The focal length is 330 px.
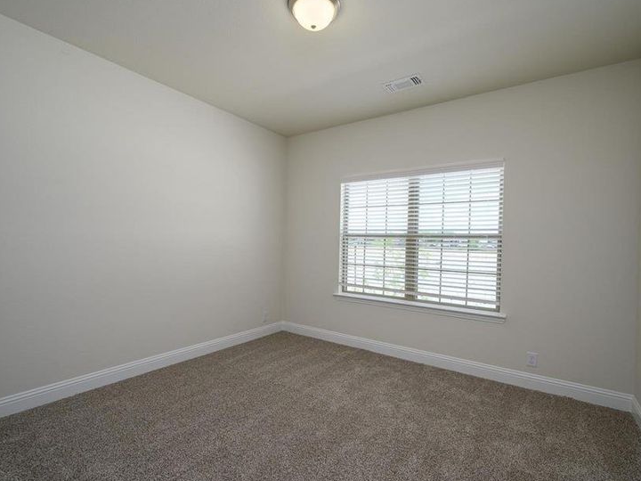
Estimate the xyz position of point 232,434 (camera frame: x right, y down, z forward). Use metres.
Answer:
(-0.56, 1.23, 2.07)

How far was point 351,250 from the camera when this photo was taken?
13.4 feet

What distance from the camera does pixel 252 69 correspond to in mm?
2844

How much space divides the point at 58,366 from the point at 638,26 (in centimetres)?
466

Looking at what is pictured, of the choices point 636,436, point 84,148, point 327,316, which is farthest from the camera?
point 327,316

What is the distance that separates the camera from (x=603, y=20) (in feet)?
6.89

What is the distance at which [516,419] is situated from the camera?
7.59 ft

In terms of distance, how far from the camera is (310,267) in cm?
434

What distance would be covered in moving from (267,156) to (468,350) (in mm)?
3237

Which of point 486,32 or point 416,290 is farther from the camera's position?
point 416,290

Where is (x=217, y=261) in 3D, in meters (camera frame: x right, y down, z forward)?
(-1.16, 0.24, 3.72)

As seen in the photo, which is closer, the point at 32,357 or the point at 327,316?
the point at 32,357

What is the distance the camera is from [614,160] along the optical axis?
8.41 feet

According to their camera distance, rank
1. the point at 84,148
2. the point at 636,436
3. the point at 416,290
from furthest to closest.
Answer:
the point at 416,290 → the point at 84,148 → the point at 636,436

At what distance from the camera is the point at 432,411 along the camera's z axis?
2.41 m

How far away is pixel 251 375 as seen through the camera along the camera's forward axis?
3007mm

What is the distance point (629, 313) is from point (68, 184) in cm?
438

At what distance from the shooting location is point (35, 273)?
2381mm

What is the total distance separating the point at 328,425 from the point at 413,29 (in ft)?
8.97

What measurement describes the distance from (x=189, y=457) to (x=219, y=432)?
27cm

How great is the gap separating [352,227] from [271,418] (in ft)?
7.82

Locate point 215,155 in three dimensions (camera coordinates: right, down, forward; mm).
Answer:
(-1164, -934, 3677)
